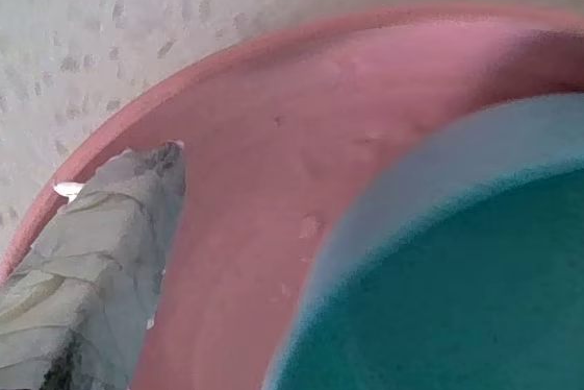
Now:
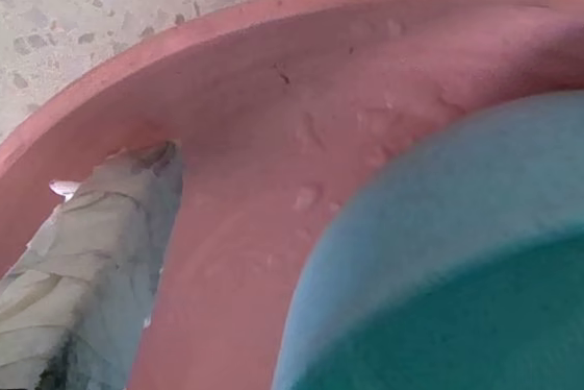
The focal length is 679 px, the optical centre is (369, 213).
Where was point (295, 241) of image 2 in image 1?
[306, 270]
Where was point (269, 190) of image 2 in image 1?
[278, 224]
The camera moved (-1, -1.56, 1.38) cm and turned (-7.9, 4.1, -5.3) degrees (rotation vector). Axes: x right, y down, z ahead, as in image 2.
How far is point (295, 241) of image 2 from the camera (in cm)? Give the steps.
Match in image 1: (306, 270)
Lens distortion: small
Without the rotation = (306, 270) rotated by (7.9, -4.1, 5.3) degrees = (256, 168)
Parallax in y = 168 - 241 = -73 px
Pixels from centre = 168 - 213 = -45 px
Depth = (focal length * move down - pixels from centre * move ahead) / parallax = (679 * (-1.56) - (-45) * 1.38) / (-73) = (-1059.24 - (-62.1)) / (-73) = -997.14 / (-73) = 13.7 cm
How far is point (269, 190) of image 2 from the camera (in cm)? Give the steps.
Match in image 1: (278, 224)
Lens distortion: small
Without the rotation = (278, 224) rotated by (7.9, -4.1, 5.3) degrees = (231, 119)
Parallax in y = 119 - 190 = -71 px
Pixels from centre = 119 - 213 = -94 px
Depth = (focal length * move down - pixels from centre * move ahead) / parallax = (679 * (-1.56) - (-94) * 1.38) / (-71) = (-1059.24 - (-129.72)) / (-71) = -929.52 / (-71) = 13.1 cm
